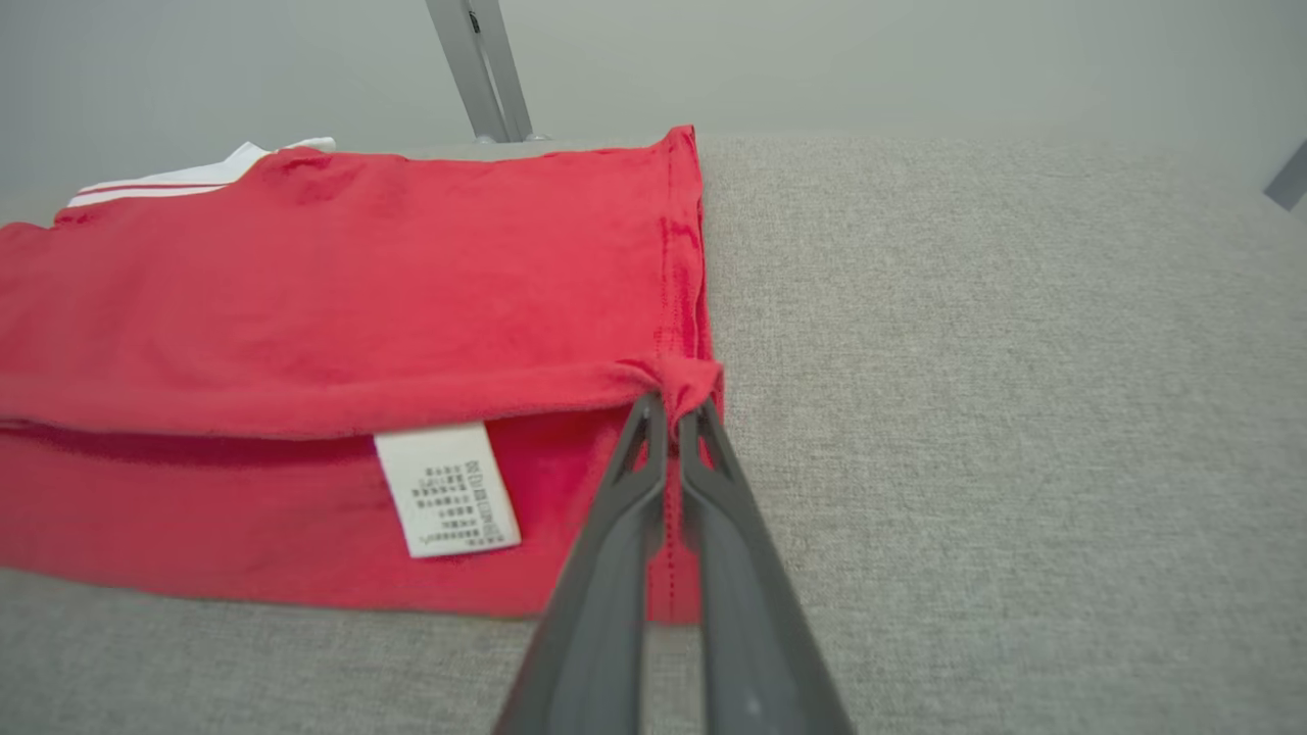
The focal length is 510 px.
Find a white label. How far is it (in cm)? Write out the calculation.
Location: (437, 460)
Opposite edges: (428, 429), (468, 553)
Span in pixels = sqrt((468 - 428)**2 + (553 - 429)**2) = 130 px
True span ~ 3.1 cm
Depth = focal length * true span / span in pixels = 510 * 3.1 / 130 = 12.2 cm
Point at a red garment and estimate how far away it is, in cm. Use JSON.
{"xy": [342, 299], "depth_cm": 21.2}
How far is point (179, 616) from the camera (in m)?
0.140
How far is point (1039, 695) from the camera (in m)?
0.114
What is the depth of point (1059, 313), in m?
0.188
